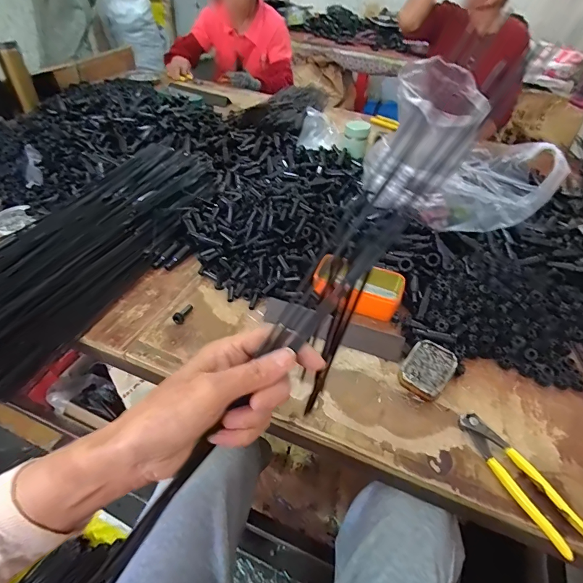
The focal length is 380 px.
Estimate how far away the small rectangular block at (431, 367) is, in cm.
54.4
